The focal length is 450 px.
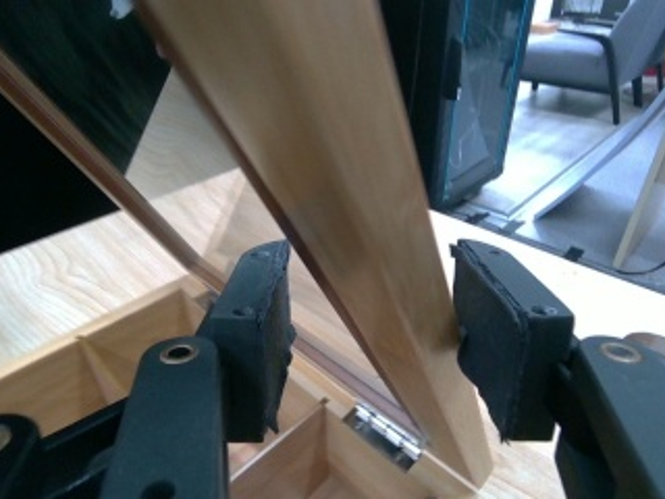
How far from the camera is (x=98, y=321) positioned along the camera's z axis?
28.2 centimetres

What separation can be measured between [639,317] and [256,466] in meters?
0.350

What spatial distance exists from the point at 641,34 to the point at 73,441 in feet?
11.348

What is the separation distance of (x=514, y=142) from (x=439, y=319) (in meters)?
2.794

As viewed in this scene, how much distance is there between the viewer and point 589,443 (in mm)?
65

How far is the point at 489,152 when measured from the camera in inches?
80.64

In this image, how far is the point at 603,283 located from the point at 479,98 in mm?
1523

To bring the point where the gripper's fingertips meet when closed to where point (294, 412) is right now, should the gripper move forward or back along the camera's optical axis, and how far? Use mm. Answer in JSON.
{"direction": "forward", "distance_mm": 122}

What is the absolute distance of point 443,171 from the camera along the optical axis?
5.312 feet

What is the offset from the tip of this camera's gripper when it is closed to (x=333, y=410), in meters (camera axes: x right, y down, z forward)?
(-0.009, 0.070, 0.102)

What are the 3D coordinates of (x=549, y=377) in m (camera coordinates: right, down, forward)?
(0.036, 0.021, 0.074)

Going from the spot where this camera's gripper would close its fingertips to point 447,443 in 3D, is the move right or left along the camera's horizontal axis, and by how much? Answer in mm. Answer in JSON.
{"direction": "right", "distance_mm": 27}

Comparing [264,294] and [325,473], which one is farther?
[325,473]

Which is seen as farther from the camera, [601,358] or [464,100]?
[464,100]

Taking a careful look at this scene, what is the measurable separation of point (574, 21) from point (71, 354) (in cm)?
371.5

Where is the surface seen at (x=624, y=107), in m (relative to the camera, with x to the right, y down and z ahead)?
(2.031, -0.991, 3.101)

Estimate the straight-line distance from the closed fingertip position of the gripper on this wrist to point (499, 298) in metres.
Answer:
0.039

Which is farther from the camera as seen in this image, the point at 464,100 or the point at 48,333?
the point at 464,100

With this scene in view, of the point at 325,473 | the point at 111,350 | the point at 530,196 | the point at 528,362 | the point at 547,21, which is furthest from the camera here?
the point at 547,21

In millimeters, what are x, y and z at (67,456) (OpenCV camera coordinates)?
(-36, 28, 60)

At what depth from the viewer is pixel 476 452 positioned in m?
0.162

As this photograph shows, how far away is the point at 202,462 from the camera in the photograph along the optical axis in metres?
0.049

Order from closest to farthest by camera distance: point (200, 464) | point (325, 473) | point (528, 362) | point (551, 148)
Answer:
point (200, 464) < point (528, 362) < point (325, 473) < point (551, 148)

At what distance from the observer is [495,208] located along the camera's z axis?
1947mm

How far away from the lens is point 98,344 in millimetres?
280

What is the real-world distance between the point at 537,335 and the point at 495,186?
7.244 feet

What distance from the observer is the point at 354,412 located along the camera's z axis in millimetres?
212
